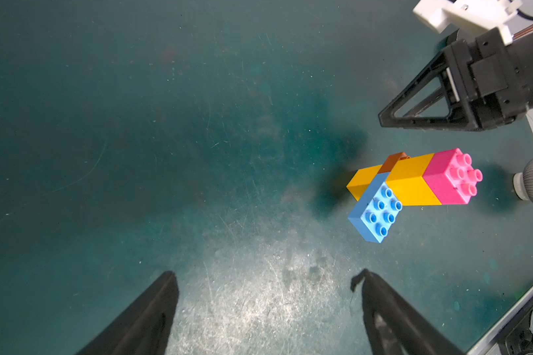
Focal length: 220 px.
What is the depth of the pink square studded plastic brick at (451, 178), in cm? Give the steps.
Real span ≈ 3.8 cm
Edge pixels: (433, 191), (471, 164)
Apparent span = √((471 − 433)² + (191 − 164)²) = 47 px
Depth = focal length × real span ÷ apparent span = 220 × 3.8 ÷ 47 = 17.8 cm
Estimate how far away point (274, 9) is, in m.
0.285
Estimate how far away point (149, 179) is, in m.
0.195
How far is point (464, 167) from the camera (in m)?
0.182
